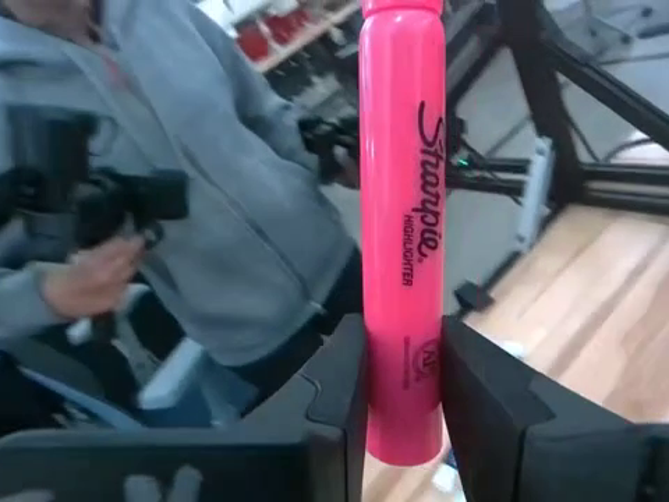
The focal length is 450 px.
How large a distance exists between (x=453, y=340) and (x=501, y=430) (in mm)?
26

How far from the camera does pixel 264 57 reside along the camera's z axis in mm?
2978

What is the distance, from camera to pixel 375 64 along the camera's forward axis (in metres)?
0.08

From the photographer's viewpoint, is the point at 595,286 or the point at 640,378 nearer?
the point at 640,378

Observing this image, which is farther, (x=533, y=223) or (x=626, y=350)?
(x=533, y=223)

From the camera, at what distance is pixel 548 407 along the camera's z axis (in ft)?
0.20

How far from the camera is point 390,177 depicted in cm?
8.8

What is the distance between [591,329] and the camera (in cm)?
44.8

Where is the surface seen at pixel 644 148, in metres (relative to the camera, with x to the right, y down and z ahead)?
(0.432, -0.143, 0.605)

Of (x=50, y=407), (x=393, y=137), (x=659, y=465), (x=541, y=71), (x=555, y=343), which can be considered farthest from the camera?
(x=50, y=407)

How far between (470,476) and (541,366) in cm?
41.6

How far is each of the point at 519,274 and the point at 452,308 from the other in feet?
0.31

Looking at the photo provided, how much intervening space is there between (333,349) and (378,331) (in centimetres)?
1.2

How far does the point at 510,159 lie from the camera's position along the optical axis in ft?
2.44

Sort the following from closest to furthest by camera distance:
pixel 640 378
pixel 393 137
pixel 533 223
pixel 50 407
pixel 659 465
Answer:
pixel 659 465, pixel 393 137, pixel 640 378, pixel 533 223, pixel 50 407

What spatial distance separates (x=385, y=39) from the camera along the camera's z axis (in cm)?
8.3

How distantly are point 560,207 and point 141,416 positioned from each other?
2.942ft

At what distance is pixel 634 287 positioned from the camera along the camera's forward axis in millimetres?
459

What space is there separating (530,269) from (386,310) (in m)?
0.52

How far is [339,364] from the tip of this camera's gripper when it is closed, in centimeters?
3.3

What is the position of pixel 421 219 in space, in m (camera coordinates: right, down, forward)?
(0.017, -0.006, 0.089)

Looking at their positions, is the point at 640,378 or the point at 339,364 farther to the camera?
the point at 640,378

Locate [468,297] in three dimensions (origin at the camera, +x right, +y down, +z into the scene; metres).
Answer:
(0.170, 0.059, 0.562)

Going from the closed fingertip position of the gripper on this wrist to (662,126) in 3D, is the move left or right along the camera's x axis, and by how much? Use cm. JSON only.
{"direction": "right", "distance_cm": 32.2}

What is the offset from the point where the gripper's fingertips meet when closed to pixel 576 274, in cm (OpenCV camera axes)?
(26.6, 0.8, 40.5)

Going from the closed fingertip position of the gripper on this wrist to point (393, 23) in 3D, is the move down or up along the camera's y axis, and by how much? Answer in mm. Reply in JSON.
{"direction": "up", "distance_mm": 60}

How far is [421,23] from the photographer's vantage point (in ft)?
0.27
